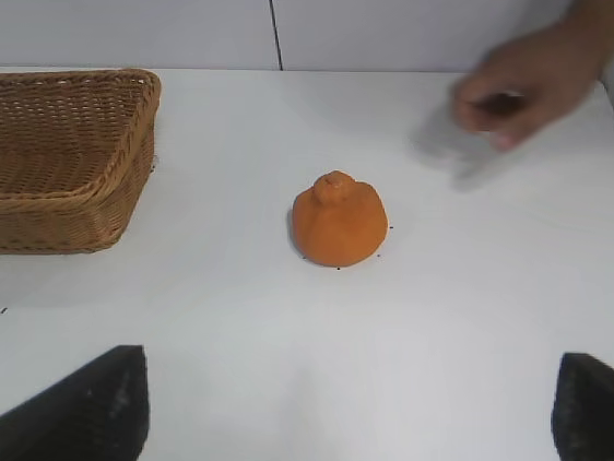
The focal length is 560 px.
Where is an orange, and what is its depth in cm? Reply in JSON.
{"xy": [340, 221], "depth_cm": 44.6}
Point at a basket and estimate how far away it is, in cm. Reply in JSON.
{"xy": [66, 211], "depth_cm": 43.3}
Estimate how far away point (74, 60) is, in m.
0.72
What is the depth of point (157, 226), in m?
0.50
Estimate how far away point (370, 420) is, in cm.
37.2
